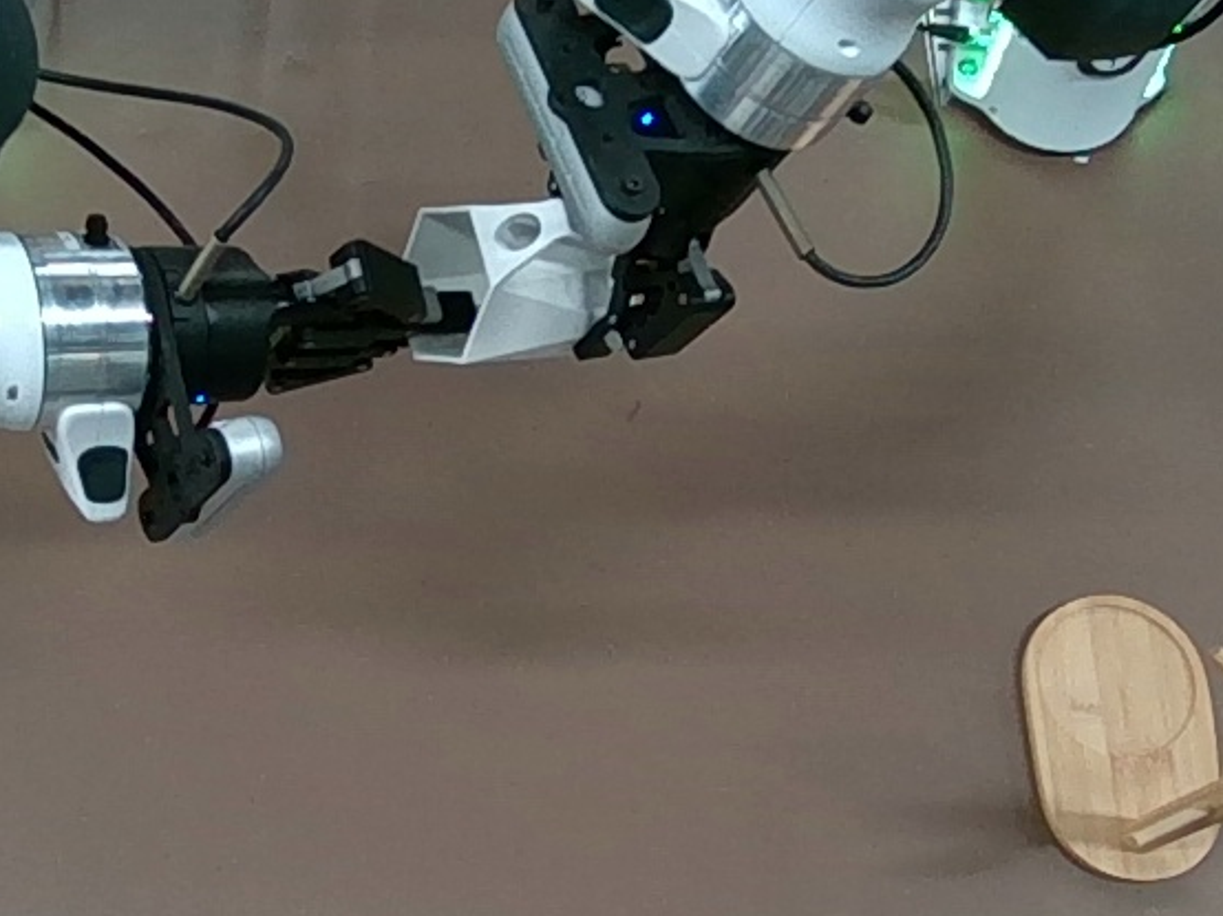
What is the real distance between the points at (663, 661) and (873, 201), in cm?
46.9
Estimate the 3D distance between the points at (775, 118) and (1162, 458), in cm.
73.9
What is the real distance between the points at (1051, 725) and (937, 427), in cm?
26.5
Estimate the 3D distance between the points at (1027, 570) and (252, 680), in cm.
62.0
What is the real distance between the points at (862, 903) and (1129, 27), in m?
0.658
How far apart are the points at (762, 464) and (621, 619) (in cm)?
18.0
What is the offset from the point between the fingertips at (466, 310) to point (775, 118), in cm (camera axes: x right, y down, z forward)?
12.6, -4.5, -17.2
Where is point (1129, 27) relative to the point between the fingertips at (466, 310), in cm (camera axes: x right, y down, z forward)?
26.4, -7.6, -18.8
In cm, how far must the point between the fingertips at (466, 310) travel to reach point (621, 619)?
43.1
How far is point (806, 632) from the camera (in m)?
1.130
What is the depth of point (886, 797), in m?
1.082
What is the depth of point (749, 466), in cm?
118.2
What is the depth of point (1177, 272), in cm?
123.9
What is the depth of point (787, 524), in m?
1.164
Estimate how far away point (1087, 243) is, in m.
1.250
